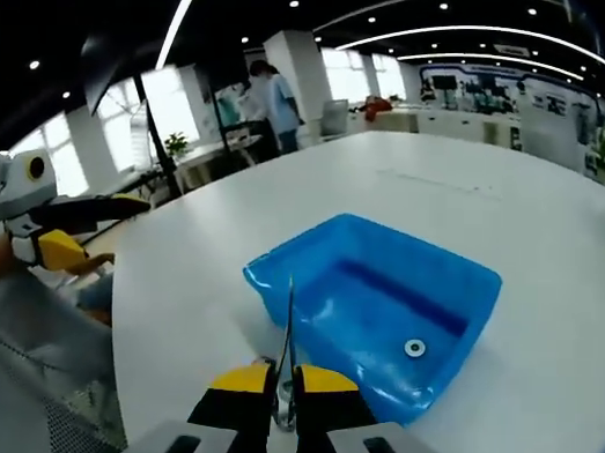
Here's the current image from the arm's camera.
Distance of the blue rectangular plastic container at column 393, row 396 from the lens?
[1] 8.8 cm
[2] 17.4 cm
[1]
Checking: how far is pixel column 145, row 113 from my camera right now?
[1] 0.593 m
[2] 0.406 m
[1]
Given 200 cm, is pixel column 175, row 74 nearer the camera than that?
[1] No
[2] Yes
[1]
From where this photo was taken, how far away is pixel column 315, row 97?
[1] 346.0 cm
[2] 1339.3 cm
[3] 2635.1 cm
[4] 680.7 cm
[1]
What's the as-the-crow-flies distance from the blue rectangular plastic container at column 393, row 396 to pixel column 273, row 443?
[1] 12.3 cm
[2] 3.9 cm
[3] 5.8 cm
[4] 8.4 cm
[4]
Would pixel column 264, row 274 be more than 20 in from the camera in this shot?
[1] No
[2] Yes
[1]
